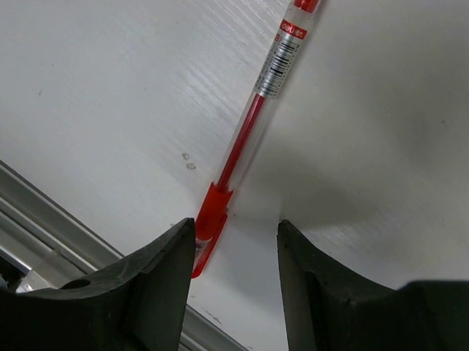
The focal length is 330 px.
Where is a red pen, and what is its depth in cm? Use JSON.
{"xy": [296, 24], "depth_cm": 10.5}
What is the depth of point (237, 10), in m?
0.11
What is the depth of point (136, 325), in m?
0.07
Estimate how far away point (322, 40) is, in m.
0.11
